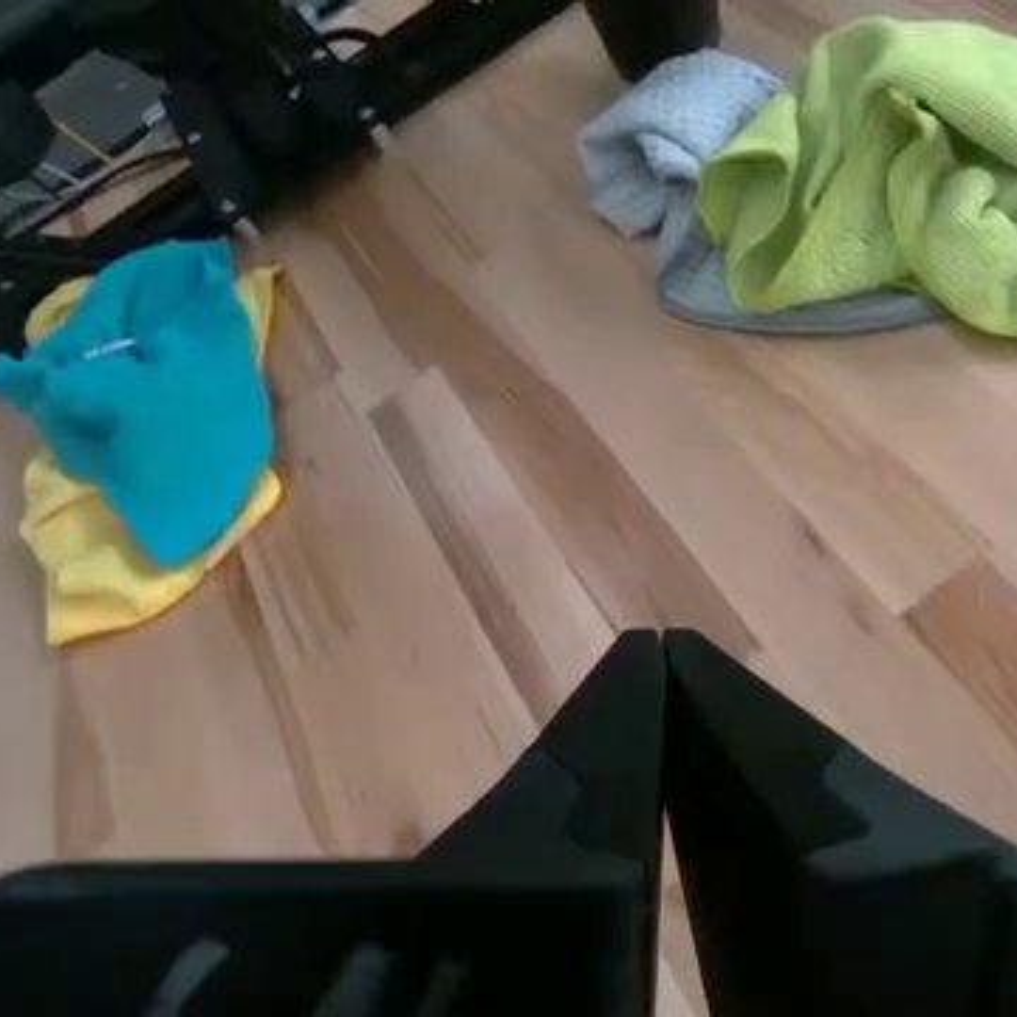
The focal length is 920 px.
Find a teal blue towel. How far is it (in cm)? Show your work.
Position in the image: (142, 396)
Opposite edges: (76, 476), (246, 323)
Apparent span = √((246 − 76)² + (476 − 323)²) = 229 px
Physical span ≈ 12.3 cm
Distance from the camera = focal length × physical span / apparent span = 920 × 12.3 / 229 = 49.4 cm
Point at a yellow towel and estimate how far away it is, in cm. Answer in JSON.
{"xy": [108, 591], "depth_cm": 45.3}
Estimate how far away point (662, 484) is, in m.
0.391
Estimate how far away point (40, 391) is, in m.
0.497
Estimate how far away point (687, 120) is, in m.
0.431
